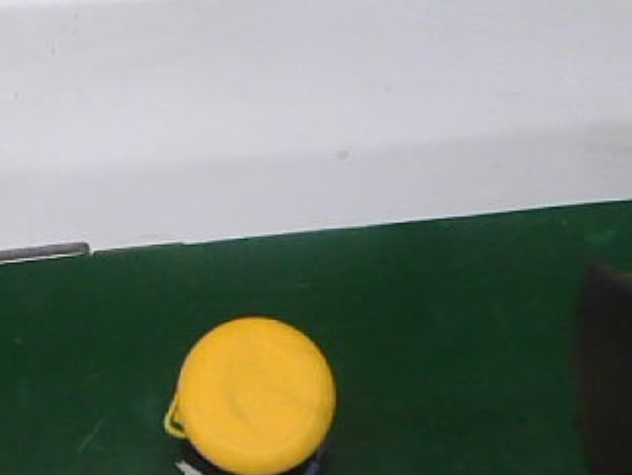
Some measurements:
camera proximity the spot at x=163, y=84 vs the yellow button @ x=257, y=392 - the yellow button @ x=257, y=392
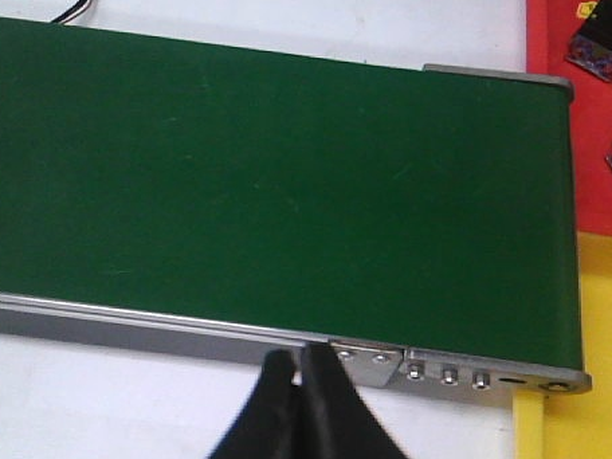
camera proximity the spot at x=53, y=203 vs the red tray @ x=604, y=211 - the spot at x=53, y=203
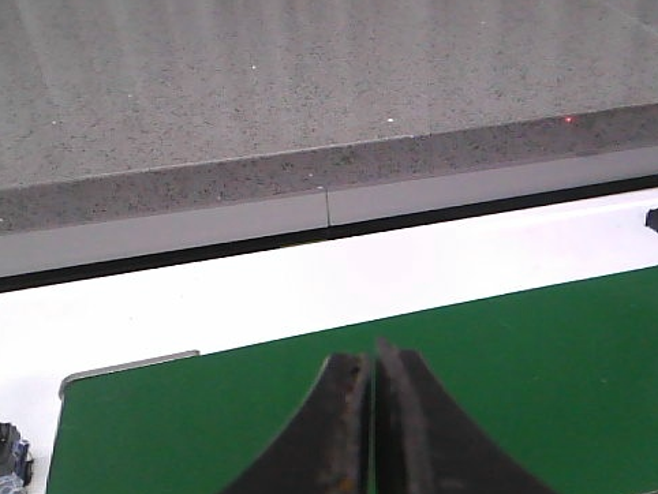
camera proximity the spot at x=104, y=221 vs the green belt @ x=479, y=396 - the green belt @ x=479, y=396
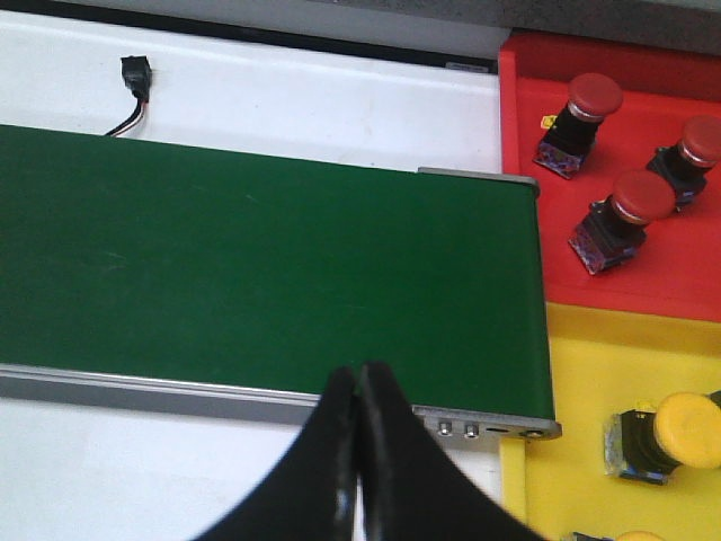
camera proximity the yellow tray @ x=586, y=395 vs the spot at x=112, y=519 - the spot at x=112, y=519
